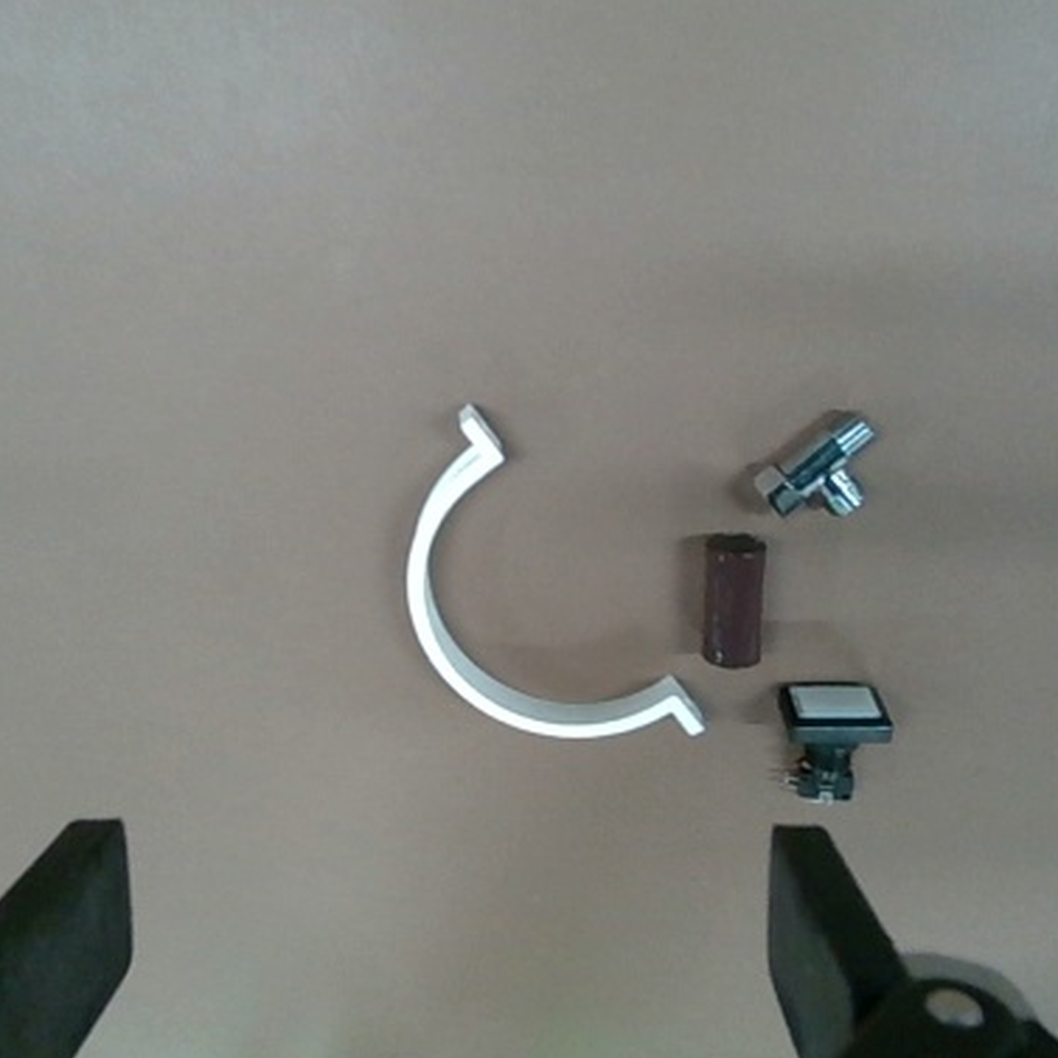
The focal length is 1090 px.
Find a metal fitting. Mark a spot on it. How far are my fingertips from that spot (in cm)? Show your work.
Where the fingertips would meet: pixel (448, 886), depth ≈ 16.4 cm
Metal fitting: pixel (809, 478), depth ≈ 51.4 cm
Forward = object depth − fingertip depth = 51.4 − 16.4 = 35.0 cm
Right of the fingertips ≈ 14.9 cm
Down from the fingertips ≈ -6.1 cm
Distance = √(forward² + right² + down²) = √(35.0² + 14.9² + (-6.1)²) = 38.5 cm
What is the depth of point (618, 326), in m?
0.513
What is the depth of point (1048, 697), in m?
0.563
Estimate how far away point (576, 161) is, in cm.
49.3
